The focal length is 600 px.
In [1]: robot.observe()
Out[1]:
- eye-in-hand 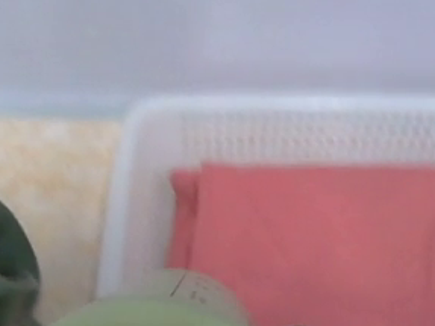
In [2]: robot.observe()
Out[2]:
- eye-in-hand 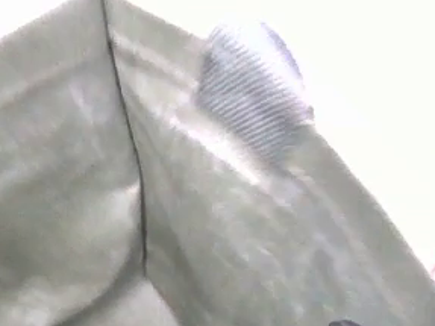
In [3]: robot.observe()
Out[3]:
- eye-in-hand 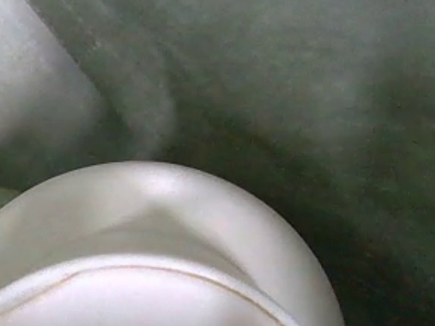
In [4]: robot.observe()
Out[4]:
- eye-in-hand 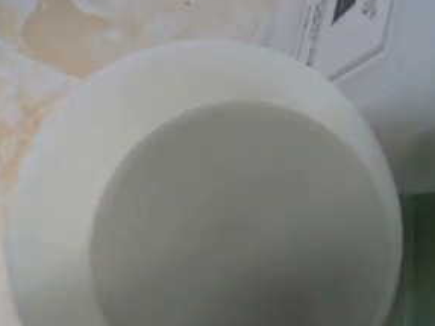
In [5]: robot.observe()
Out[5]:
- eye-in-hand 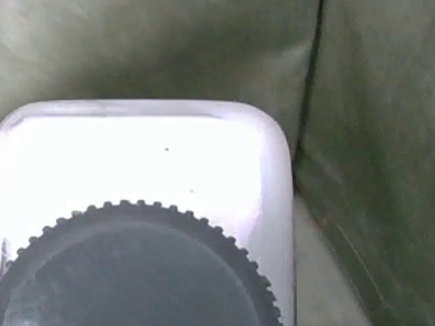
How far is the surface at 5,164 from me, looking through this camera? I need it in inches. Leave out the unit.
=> 3.2
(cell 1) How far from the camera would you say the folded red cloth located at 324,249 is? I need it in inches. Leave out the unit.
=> 21.2
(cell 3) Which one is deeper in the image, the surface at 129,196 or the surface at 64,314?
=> surface at 129,196
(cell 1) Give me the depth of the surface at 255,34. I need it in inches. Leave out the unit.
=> 23.8
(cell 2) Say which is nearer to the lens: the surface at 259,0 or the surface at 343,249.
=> surface at 343,249
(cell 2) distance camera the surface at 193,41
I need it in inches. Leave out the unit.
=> 7.3
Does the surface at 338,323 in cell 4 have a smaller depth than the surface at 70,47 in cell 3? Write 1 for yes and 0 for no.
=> 1
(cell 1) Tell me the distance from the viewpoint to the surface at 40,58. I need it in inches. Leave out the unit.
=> 25.4
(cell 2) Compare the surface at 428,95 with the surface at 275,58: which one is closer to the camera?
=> surface at 275,58
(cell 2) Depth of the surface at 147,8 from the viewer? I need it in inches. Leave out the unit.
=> 7.4
